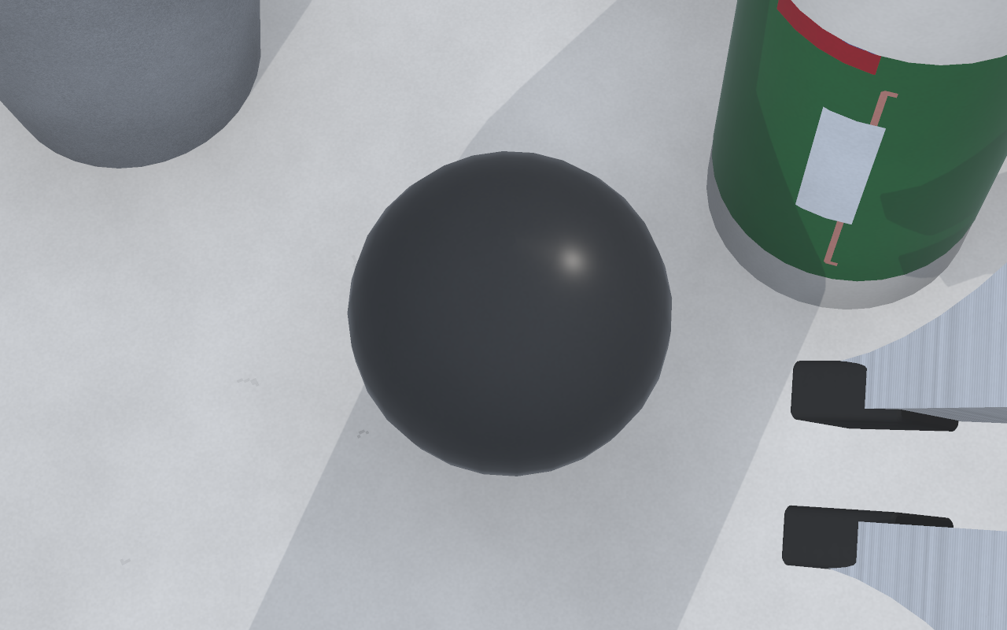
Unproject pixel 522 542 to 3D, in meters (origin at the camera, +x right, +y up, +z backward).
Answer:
(0.004, -0.049, -0.362)

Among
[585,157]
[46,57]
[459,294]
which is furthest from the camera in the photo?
[585,157]

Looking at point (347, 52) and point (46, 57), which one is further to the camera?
point (347, 52)

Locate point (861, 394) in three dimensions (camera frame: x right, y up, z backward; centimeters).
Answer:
(5.3, -1.2, -25.0)

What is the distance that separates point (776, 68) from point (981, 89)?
38 millimetres

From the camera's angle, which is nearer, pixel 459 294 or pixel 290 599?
pixel 459 294

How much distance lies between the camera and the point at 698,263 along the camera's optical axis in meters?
0.388

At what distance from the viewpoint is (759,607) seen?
35.5cm

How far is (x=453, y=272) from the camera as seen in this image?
0.317 m

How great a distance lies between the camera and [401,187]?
0.399 metres

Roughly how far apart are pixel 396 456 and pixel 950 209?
12.9cm

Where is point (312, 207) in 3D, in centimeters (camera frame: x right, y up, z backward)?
(-4.5, 2.5, -39.7)

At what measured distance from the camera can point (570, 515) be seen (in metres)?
0.364

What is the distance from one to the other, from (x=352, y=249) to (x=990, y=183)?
14.4cm

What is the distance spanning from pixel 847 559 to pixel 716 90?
18.4cm

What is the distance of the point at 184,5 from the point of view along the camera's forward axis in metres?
0.344

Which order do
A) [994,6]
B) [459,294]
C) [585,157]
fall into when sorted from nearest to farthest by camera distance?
[994,6]
[459,294]
[585,157]

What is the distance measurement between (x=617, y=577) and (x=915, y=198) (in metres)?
0.101

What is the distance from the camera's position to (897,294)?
1.246 ft

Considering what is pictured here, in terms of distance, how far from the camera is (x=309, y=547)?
1.188 feet

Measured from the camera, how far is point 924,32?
28.3cm

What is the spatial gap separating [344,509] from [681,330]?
0.086 m

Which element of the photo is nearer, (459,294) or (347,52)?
(459,294)
